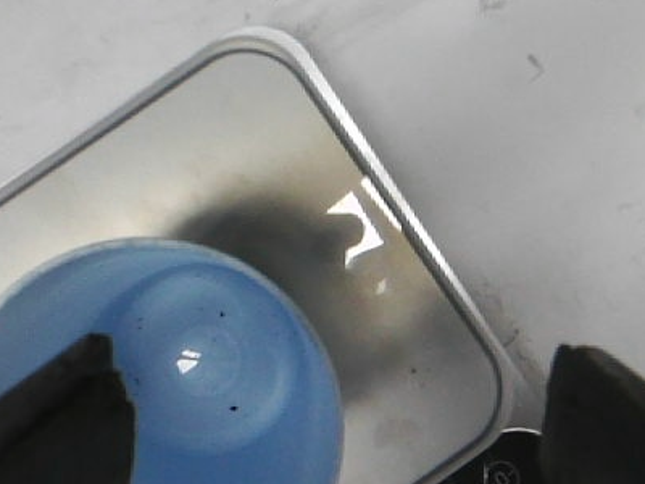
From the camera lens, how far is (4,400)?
92 mm

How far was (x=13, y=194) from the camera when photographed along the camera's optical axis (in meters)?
0.23

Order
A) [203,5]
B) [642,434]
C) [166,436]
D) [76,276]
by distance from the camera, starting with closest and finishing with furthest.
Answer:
[642,434], [76,276], [166,436], [203,5]

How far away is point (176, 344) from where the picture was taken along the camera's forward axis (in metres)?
0.23

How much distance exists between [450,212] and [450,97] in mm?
39

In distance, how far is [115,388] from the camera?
0.11 meters

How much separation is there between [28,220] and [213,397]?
0.07 meters

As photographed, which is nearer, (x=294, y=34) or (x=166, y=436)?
(x=166, y=436)

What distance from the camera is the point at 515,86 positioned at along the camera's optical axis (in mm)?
265

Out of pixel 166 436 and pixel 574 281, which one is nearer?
pixel 166 436

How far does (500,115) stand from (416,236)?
0.203 feet

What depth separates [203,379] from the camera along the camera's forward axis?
0.744 ft

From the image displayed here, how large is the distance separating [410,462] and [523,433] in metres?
0.04

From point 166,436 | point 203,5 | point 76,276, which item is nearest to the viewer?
point 76,276

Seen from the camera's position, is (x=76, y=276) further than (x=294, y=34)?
No

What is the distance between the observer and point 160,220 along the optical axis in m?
0.23

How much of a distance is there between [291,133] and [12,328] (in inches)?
4.03

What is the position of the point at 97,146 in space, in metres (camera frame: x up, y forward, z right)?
(0.027, 0.227, -0.064)

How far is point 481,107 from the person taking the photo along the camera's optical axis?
26.5cm

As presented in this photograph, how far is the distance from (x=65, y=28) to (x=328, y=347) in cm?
13.6

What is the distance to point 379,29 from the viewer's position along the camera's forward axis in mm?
264

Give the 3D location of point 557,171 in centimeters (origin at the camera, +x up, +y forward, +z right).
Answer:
(2.4, 26.6, 8.0)

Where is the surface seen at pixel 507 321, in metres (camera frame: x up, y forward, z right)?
(-0.027, 0.267, 0.063)
